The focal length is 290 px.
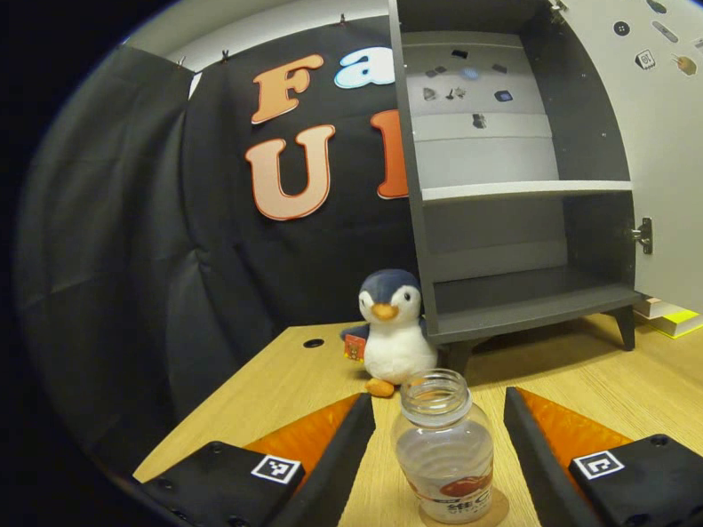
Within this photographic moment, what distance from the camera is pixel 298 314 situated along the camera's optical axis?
976 mm

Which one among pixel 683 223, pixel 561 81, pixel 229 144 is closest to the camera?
pixel 683 223

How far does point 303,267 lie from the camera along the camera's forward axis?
3.064ft

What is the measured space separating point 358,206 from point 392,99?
1.377ft

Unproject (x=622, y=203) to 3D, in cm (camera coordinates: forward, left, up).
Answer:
(29.7, -42.0, 11.9)

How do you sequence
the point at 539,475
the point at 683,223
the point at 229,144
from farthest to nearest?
1. the point at 229,144
2. the point at 683,223
3. the point at 539,475

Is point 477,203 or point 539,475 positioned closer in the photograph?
point 539,475

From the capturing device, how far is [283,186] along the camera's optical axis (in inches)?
35.82

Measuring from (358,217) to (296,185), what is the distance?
246mm

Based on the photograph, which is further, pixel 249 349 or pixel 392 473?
pixel 249 349

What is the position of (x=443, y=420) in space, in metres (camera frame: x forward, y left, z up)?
(0.136, -0.046, -0.103)

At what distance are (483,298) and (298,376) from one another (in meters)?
0.43

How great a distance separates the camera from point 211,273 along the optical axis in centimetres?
95.5

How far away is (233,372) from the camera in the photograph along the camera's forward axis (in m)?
0.93

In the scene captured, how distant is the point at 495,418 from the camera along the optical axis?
0.32m

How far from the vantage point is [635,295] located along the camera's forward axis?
276 millimetres

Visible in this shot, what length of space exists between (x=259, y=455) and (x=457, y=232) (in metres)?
0.61

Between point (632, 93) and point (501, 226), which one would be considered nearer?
point (632, 93)

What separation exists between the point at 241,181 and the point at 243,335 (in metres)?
0.61

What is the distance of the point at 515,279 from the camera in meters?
0.52

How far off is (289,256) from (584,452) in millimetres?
942

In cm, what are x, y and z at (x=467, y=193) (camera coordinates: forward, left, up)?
(32.6, -13.8, 10.1)

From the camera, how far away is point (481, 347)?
1.743 ft
